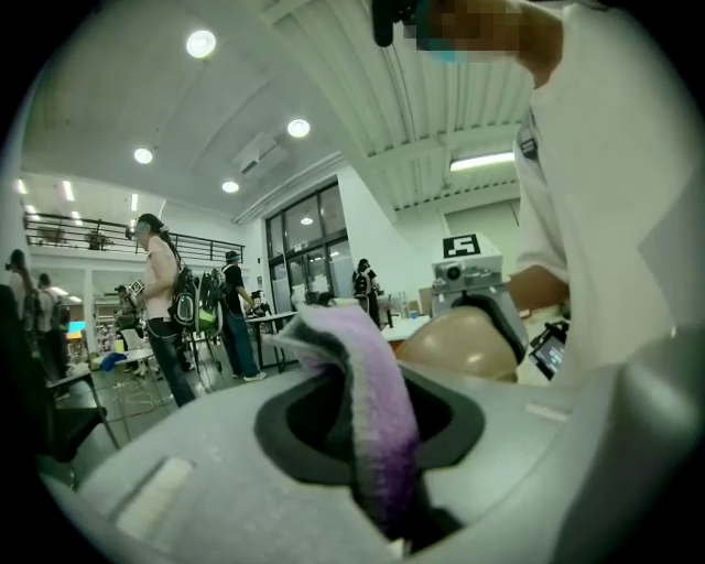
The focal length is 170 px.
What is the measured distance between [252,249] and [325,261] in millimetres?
3061

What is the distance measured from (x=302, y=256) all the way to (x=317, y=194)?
6.706 ft

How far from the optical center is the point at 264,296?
5.200 meters

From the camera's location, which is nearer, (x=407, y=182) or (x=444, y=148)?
(x=444, y=148)

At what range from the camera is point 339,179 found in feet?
13.799

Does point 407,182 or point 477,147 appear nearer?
point 477,147

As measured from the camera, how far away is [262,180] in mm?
4547

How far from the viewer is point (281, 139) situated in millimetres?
3363

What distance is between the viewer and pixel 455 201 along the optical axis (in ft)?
10.461

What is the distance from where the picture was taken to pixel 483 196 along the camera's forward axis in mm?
2968

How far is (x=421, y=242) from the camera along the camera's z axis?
3.494 metres

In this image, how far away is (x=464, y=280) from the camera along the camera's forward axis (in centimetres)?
19.5

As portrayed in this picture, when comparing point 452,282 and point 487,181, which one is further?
point 487,181

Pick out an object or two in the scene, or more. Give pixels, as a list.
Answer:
- hall (165, 296)

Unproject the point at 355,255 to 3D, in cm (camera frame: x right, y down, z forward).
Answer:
(-15.1, -59.6, 403.4)

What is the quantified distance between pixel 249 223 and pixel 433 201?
6337 millimetres

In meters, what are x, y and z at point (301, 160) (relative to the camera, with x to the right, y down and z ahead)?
(-1.817, -3.599, 4.235)

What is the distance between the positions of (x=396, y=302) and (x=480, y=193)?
3.089 m
